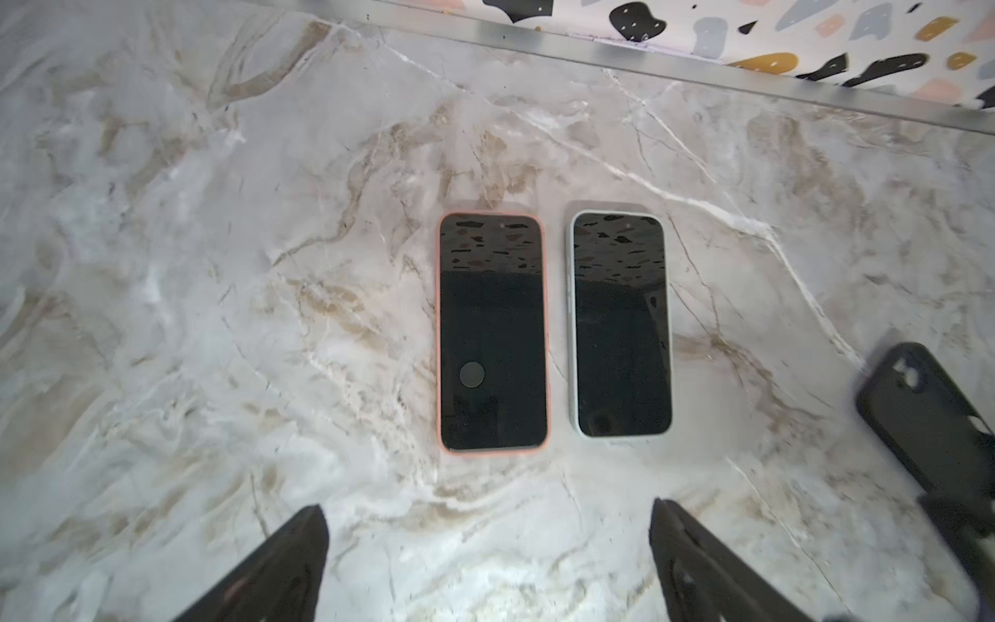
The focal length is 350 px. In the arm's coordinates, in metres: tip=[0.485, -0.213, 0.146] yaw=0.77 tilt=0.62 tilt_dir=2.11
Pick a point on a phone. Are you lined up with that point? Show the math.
Phone: at (492, 255)
Where the gripper would land if lowered vertically: (453, 443)
Gap right in the image ≈ 0.025 m
Gap up in the image ≈ 0.114 m
Image right, in the arm's axes = (cos(yaw), sin(yaw)) = (cos(0.77), sin(0.77)) = (0.718, 0.696)
Image up, in the arm's axes = (-sin(yaw), cos(yaw)) = (-0.696, 0.718)
Move = gap right × image right + gap up × image up = 0.025 × (0.718, 0.696) + 0.114 × (-0.696, 0.718) = (-0.061, 0.099) m
Target = tip + move = (0.485, -0.213) + (-0.061, 0.099) = (0.424, -0.114) m
Length of the move = √((-0.061)² + 0.099²) = 0.116 m
Lined up (within 0.02 m)? 0.116 ≥ 0.02, so no
